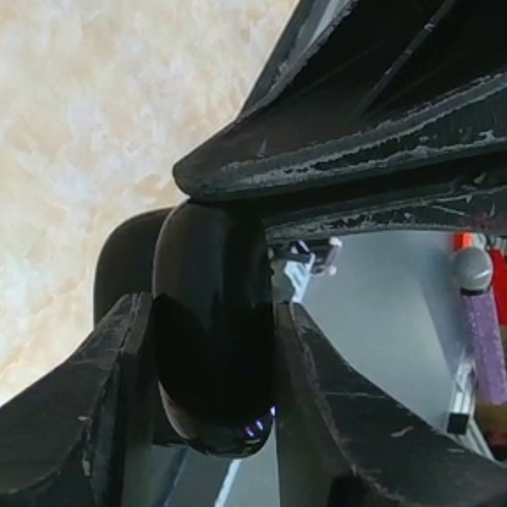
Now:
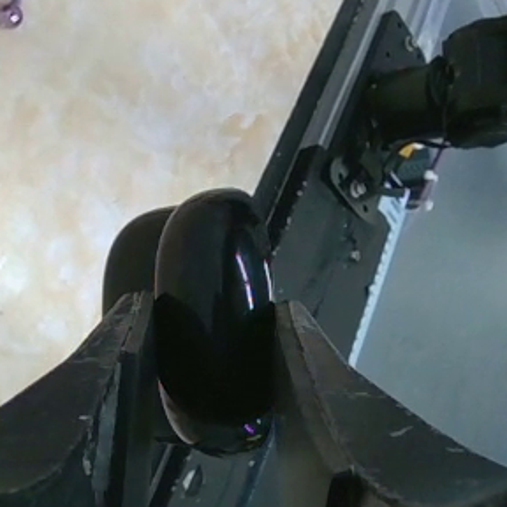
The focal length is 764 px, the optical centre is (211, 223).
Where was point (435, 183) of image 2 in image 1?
[340, 250]
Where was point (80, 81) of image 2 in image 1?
[0, 136]
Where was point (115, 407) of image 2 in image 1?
on the gripper
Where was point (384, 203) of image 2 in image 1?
[290, 267]
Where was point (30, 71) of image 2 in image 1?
out of view
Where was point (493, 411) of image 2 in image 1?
hidden
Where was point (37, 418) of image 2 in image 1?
on the gripper
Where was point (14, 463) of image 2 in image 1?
on the gripper
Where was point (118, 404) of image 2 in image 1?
on the gripper
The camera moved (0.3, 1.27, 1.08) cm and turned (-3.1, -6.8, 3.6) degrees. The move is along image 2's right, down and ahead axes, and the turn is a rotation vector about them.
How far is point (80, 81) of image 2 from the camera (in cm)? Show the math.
Match in image 1: (0, 136)
Lens distortion: small
With the camera's turn undone = (0, 136) rotated by (3.1, 6.8, -3.6) degrees = (88, 107)
Shift in y = 107 - 81 = 26 px
Pixels from centre = 107 - 223 = -116 px
Depth = (focal length · move down - pixels from centre · move ahead) / shift = (764 · 1.27 - (-116) · 1.08) / 26 = (970.28 - (-125.28)) / 26 = 1095.56 / 26 = 42.1 cm
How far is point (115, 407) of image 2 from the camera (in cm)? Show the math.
Match in image 1: it moves with the camera, so can't triangulate
Depth by eye ≈ 9.5 cm
